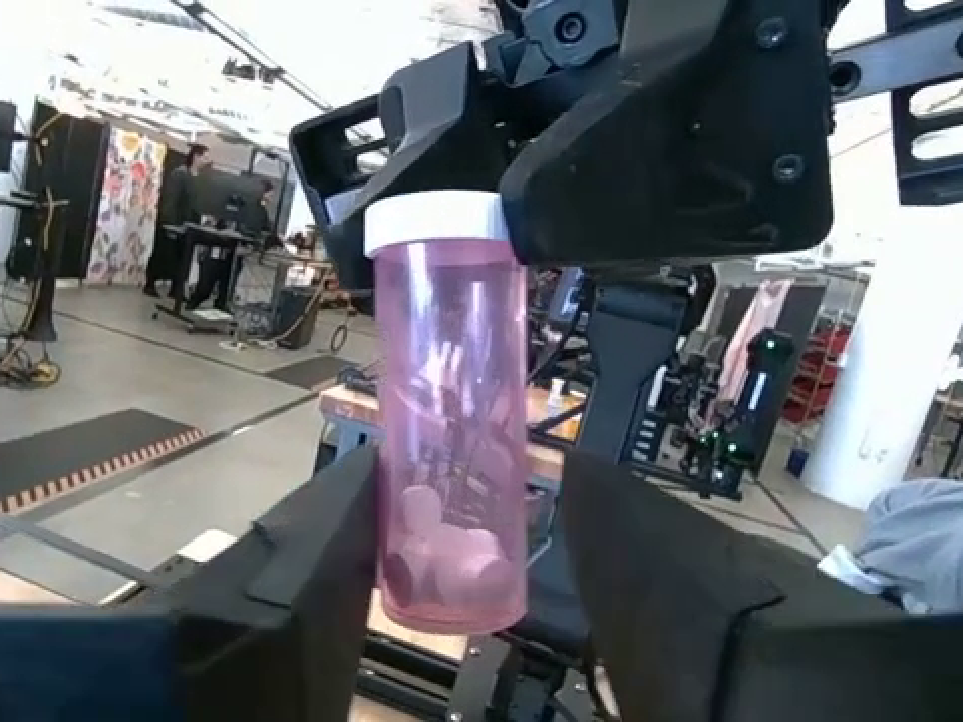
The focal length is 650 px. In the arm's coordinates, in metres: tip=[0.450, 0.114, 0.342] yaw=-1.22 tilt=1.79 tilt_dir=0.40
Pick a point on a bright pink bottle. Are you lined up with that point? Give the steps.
Bright pink bottle: at (452, 420)
Spot straight below the gripper: (483, 479)
Offset right in the picture: about -0.008 m
Offset up in the picture: about -0.005 m (measured in the arm's xy plane; from this camera angle, the point appears above the landing spot)
Picture right, in the arm's axes = (cos(yaw), sin(yaw)) = (cos(-1.22), sin(-1.22)) = (0.344, -0.939)
Picture up, in the arm's axes = (-sin(yaw), cos(yaw)) = (0.939, 0.344)
Move = offset right * picture right + offset up * picture up = -0.008 * (0.344, -0.939) + (-0.005) * (0.939, 0.344) = (-0.007, 0.006) m
New position = tip + move = (0.450, 0.114) + (-0.007, 0.006) = (0.443, 0.120) m
Length of the move = sqrt((-0.007)^2 + 0.006^2) = 0.009 m
Lined up (within 0.02 m)? 0.009 < 0.02, so yes
